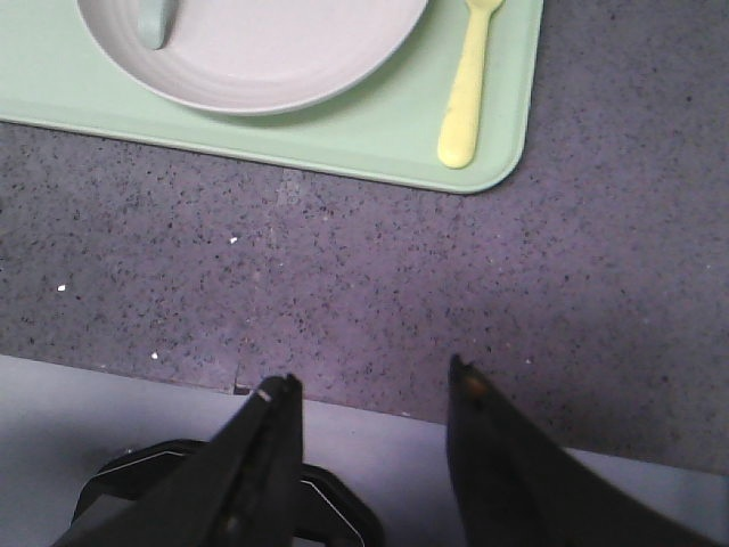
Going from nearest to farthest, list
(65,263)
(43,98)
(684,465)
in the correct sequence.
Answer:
(684,465) → (65,263) → (43,98)

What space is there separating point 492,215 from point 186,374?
197 millimetres

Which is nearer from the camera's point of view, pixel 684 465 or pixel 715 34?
pixel 684 465

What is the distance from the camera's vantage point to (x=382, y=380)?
0.309 m

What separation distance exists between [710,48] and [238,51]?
294 mm

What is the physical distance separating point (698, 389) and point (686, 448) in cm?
3.2

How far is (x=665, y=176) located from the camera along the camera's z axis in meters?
0.331

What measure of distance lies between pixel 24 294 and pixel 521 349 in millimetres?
286

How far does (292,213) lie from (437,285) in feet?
0.316

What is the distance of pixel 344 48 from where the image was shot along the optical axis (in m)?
0.358

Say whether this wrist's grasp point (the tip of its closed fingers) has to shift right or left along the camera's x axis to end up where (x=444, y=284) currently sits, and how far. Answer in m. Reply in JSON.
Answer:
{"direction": "right", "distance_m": 0.045}

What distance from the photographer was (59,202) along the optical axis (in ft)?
1.127

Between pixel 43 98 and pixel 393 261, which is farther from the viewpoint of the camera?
pixel 43 98

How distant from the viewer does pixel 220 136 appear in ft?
1.137

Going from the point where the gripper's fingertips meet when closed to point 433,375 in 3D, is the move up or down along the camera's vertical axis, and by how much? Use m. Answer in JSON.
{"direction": "down", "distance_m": 0.031}

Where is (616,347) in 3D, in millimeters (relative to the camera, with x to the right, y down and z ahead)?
(139, 47, 307)

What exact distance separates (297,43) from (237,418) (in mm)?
314

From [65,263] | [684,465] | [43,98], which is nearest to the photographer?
[684,465]

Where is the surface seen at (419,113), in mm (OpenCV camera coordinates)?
(36, -90, 346)

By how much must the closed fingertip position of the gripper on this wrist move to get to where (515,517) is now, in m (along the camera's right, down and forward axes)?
(0.017, 0.001, -0.045)

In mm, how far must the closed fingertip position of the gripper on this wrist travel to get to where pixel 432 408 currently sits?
197

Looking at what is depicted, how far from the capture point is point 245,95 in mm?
346

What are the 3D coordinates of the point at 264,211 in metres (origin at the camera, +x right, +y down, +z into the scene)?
(-0.058, -0.029, 0.337)

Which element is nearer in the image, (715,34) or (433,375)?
(433,375)

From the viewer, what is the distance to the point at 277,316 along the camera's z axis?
0.321m

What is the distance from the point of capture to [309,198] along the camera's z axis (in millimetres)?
337

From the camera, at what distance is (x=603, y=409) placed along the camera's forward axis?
0.984ft
